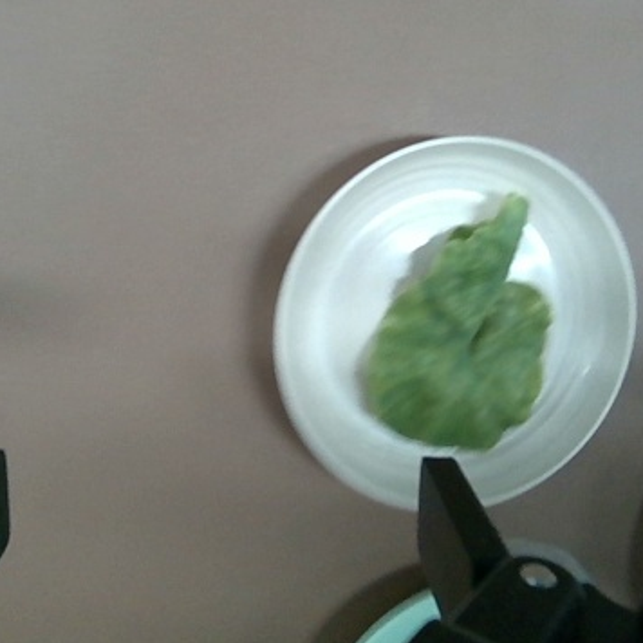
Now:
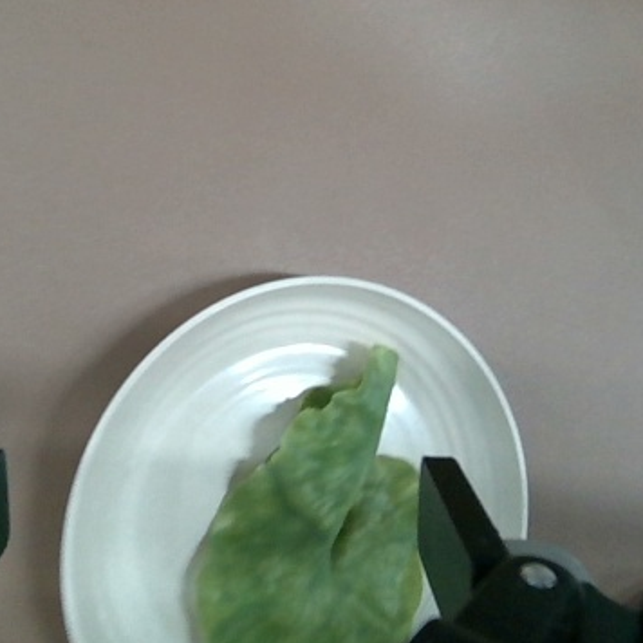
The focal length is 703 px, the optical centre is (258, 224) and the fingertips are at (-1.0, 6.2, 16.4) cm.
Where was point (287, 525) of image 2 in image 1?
[436, 326]
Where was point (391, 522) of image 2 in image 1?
[518, 331]
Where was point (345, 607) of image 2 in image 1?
[480, 389]
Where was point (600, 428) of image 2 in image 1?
out of view
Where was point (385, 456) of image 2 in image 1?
[515, 281]
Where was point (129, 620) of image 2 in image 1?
[321, 383]
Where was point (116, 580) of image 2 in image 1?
[311, 357]
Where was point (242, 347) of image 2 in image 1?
[402, 193]
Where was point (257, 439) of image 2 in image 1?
[413, 262]
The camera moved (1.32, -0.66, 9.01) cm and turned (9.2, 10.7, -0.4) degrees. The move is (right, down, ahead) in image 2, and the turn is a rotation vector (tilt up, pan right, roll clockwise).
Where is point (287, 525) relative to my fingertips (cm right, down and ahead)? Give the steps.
In image 1: (436, 326)
Lens distortion: small
Without the rotation = (436, 326) rotated by (-9.2, -10.7, 0.4) degrees = (304, 441)
Parallax in y = 441 − 525 = -84 px
Pixels from centre = 441 − 224 = 217 px
Depth = (focal length × move down − pixels from centre × move ahead) ÷ parallax = (703 × (-0.66) − 217 × 9.01) ÷ (-84) = (-463.98 − 1955.17) ÷ (-84) = -2419.15 ÷ (-84) = 28.8 cm
Right of the camera = (x − centre x) × depth ÷ focal length = (287 − 258) × 28.8 ÷ 703 = 1.2 cm
Down from the camera = (y − centre y) × depth ÷ focal length = (525 − 224) × 28.8 ÷ 703 = 12.3 cm
From the fingertips = (right, down, depth) − fingertips = (1.2, 12.3, 28.8) − (-1.0, 6.2, 16.4) = (2.2, 6.1, 12.4) cm
If I closed now, would that point be between the fingertips? no
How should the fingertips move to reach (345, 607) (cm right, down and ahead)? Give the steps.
In image 1: (480, 389)
Lens distortion: small
Without the rotation = (480, 389) rotated by (-9.2, -10.7, 0.4) degrees = (348, 506)
Parallax in y = 506 − 607 = -101 px
Pixels from centre = 506 − 224 = 282 px
Depth = (focal length × move down − pixels from centre × move ahead) ÷ parallax = (703 × (-0.66) − 282 × 9.01) ÷ (-101) = (-463.98 − 2540.82) ÷ (-101) = -3004.8 ÷ (-101) = 29.8 cm
Right of the camera ≈ 3.7 cm
Down from the camera ≈ 16.5 cm
From the fingertips = (right, down, depth) − fingertips = (3.7, 16.5, 29.8) − (-1.0, 6.2, 16.4) = (4.7, 10.3, 13.4) cm
If I closed now, would that point be between the fingertips? no
